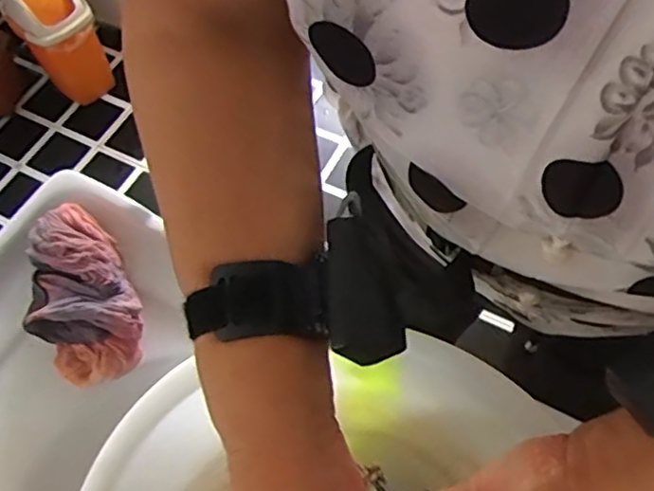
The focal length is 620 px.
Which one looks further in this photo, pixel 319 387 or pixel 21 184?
pixel 21 184

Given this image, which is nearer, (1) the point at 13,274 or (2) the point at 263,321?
(2) the point at 263,321

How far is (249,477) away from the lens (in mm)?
272

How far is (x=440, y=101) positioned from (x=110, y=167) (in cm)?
143.1

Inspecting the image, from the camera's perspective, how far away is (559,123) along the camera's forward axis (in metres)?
0.230

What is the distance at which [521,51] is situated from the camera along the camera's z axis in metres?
0.220

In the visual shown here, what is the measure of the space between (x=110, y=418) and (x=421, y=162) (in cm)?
37.2

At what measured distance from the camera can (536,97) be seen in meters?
0.229

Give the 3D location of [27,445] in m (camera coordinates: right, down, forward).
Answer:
(-0.241, 0.161, 0.500)

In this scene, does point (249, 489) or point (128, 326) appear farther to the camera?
point (128, 326)

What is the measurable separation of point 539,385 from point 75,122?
4.459ft

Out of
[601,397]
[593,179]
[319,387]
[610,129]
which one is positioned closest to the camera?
[610,129]

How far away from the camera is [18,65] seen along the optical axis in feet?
5.251

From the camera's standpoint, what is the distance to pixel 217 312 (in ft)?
0.956

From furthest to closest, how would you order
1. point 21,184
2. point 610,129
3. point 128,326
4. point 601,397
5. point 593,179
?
point 21,184
point 601,397
point 128,326
point 593,179
point 610,129

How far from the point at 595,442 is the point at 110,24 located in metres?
1.732

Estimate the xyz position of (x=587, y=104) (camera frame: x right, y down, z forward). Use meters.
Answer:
(0.091, -0.049, 0.218)

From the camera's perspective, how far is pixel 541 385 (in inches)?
26.67

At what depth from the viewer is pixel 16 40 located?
63.57 inches

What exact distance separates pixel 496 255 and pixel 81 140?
1488 millimetres

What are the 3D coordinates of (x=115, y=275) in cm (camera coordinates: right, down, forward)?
(-17.7, 2.5, 52.0)

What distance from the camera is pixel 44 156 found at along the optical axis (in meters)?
1.557

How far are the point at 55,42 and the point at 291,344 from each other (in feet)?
4.565
